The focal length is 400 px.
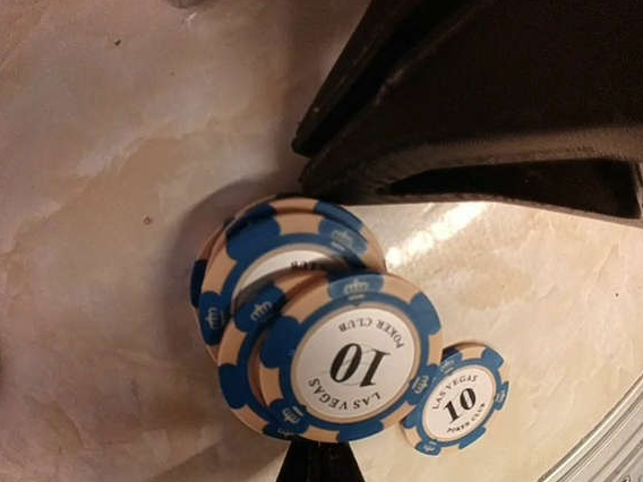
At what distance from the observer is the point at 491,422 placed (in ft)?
0.40

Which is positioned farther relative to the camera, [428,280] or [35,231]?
[428,280]

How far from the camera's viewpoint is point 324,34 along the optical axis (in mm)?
88

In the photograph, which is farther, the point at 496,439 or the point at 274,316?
the point at 496,439

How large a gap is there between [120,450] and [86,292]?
0.05 metres

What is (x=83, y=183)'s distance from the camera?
0.259 feet

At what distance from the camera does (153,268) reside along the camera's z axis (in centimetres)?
8.6

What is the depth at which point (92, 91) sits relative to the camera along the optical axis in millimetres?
76

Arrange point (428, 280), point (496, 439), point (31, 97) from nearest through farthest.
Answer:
point (31, 97) < point (428, 280) < point (496, 439)

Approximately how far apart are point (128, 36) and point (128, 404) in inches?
3.55

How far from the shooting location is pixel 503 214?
0.11m

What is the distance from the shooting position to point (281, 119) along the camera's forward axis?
0.09 meters

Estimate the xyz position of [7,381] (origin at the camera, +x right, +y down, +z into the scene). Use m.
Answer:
(-0.084, 0.037, 0.079)

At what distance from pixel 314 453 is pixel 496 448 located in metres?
0.09

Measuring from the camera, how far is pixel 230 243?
74mm

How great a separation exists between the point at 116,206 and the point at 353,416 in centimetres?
7.0

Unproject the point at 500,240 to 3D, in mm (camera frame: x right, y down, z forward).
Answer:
(53, 0, 111)

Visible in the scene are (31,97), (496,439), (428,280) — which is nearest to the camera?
(31,97)

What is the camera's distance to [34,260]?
0.255 ft

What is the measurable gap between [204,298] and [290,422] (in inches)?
1.22

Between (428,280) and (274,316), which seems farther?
(428,280)

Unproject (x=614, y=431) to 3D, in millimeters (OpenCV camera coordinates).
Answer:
(154, 99, 154)

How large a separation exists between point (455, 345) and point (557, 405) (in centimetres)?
6.9
